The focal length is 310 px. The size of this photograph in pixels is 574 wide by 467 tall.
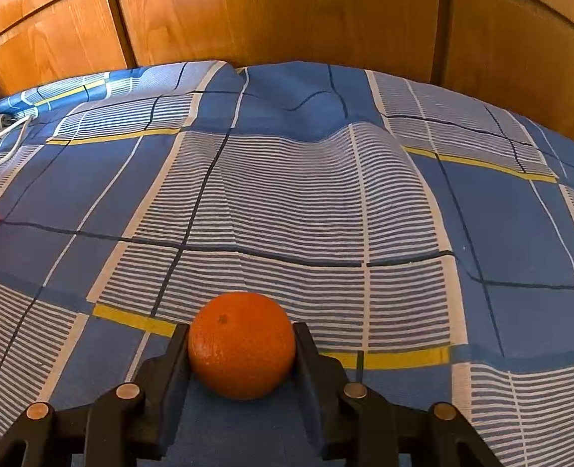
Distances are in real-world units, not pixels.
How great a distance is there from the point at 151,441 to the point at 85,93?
445mm

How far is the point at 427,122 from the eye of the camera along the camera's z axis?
0.237 metres

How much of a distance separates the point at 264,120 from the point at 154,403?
21.4 centimetres

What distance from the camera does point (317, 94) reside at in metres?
0.240

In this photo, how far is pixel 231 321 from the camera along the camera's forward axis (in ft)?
0.315

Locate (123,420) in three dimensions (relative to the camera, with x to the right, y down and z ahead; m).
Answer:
(-0.038, 0.045, 0.057)

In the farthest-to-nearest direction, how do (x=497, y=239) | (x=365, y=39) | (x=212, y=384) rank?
1. (x=365, y=39)
2. (x=497, y=239)
3. (x=212, y=384)

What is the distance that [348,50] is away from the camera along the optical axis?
30.8cm

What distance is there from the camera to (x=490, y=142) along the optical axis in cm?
22.6

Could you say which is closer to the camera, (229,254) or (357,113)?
(229,254)

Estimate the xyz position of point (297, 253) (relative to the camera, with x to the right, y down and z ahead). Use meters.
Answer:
(0.005, 0.010, 0.152)

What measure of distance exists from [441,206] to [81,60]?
0.463 meters

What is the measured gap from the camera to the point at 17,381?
0.305ft

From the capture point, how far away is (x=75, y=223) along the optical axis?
0.168 metres

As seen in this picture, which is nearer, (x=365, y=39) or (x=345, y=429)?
(x=345, y=429)

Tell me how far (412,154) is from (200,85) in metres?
0.192

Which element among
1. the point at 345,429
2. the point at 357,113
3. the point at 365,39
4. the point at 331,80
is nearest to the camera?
the point at 345,429

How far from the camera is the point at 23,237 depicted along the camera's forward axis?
159 millimetres

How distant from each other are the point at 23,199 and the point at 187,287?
7.30 inches

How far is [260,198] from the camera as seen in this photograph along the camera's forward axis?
0.178 metres

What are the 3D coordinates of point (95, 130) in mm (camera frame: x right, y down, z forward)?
(-182, -104, 247)

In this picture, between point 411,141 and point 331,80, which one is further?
point 331,80

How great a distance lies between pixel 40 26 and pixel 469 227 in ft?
1.807
